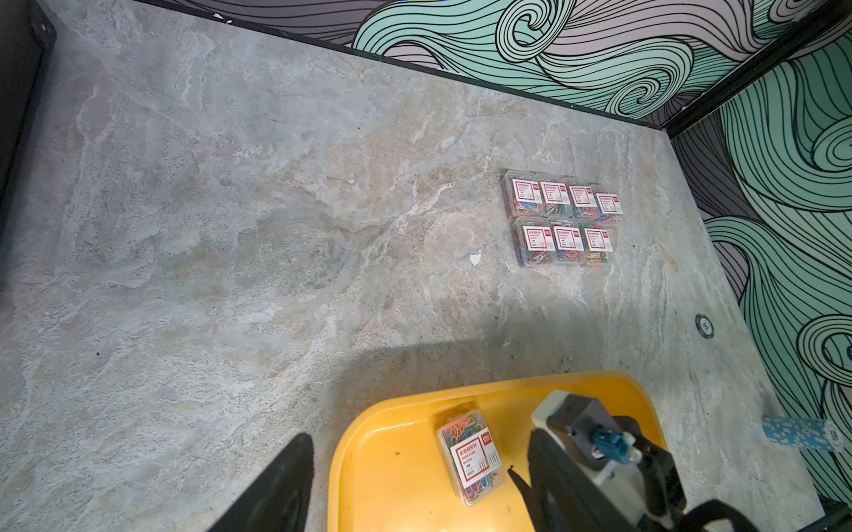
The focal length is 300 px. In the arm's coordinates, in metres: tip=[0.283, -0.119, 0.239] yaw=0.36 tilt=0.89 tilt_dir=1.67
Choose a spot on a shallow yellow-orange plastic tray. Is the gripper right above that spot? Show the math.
Shallow yellow-orange plastic tray: pixel (388, 477)
Going straight down, the gripper lands at: (359, 416)
Error right in the image ≈ 0.040 m
Error up in the image ≈ -0.055 m
Image right, in the arm's axes = (cos(yaw), sin(yaw)) = (cos(0.36), sin(0.36)) = (0.936, 0.352)
Image up, in the arm's axes = (-sin(yaw), cos(yaw)) = (-0.352, 0.936)
Move = error right × image right + error up × image up = 0.040 × (0.936, 0.352) + (-0.055) × (-0.352, 0.936) = (0.057, -0.037) m
New position = tip + move = (0.283, -0.119) + (0.057, -0.037) = (0.340, -0.156) m
Distance to move = √(0.057² + (-0.037)²) = 0.068 m
Lined up (within 0.02 m)? 0.068 ≥ 0.02, so no
